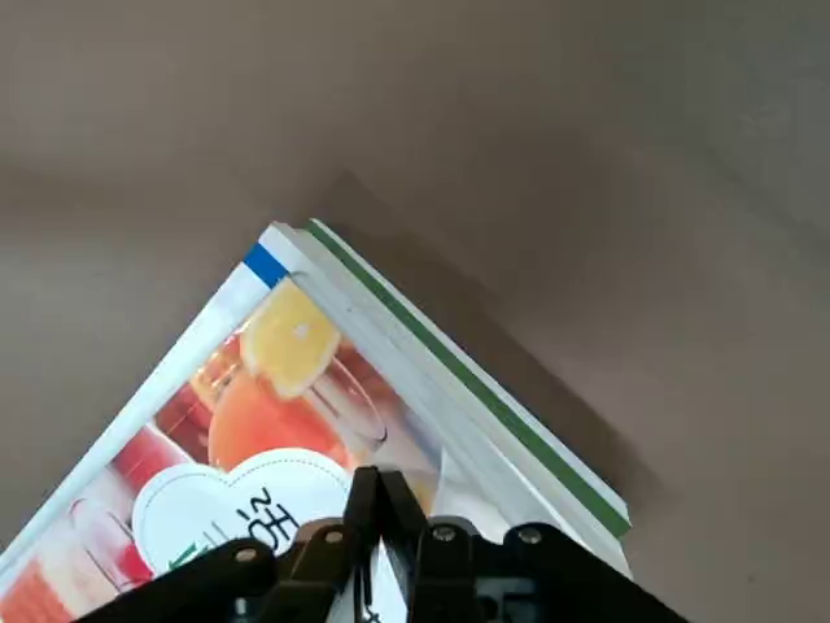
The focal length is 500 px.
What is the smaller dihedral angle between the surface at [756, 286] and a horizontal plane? about 0°
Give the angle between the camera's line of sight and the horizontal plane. about 78°
